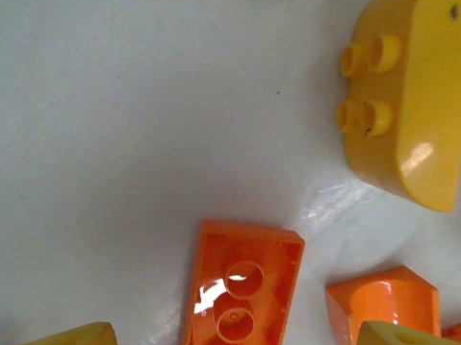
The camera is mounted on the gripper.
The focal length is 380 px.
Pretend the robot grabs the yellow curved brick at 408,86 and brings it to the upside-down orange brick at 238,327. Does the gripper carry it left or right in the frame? Left.
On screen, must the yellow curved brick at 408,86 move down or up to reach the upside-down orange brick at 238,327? Down.
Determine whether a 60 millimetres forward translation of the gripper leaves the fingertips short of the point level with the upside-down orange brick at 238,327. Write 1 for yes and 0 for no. 0
